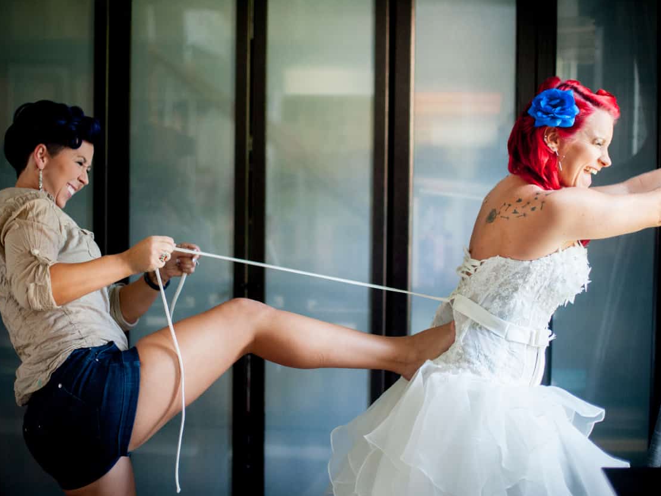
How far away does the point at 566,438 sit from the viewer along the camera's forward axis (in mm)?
1441

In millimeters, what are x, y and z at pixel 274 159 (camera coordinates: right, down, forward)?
(-219, -346, 2382)

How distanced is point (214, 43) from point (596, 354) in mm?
1885

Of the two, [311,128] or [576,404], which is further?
[311,128]

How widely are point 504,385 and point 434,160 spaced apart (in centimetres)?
107

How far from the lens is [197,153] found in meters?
2.39

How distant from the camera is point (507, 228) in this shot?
155 cm

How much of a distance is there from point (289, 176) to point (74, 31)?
1.02 metres

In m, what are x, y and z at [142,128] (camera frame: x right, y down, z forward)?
(-0.74, -0.47, 2.40)

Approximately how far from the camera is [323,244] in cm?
239

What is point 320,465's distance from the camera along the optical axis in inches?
96.3

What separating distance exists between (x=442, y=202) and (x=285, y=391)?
961mm

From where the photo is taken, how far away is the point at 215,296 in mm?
2416

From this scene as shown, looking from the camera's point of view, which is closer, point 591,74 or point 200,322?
point 200,322

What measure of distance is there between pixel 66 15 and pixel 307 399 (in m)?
1.77

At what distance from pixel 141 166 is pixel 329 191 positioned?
746 mm

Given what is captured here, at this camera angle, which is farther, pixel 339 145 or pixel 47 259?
pixel 339 145

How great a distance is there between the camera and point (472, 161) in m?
2.33

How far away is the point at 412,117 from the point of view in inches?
91.6

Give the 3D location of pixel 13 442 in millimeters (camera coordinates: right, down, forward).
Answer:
(-1269, 781, 2452)

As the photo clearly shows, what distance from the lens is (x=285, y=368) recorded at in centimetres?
242
